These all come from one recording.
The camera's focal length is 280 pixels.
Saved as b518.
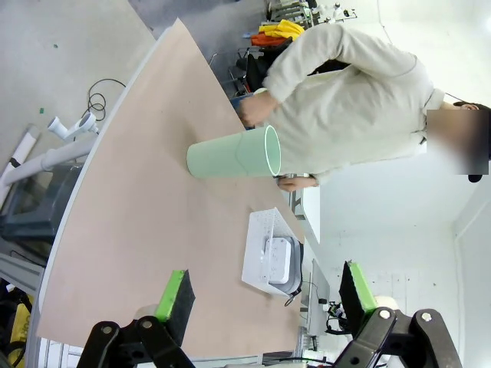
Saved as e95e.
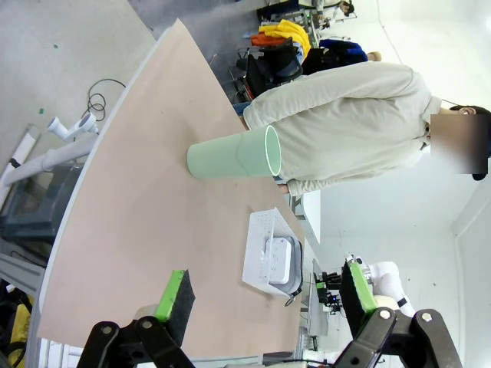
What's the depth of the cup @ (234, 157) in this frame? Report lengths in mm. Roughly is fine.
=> 457 millimetres.
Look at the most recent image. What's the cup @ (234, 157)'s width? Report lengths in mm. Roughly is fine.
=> 72 millimetres.
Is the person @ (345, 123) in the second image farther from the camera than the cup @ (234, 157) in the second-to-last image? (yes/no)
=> Yes.
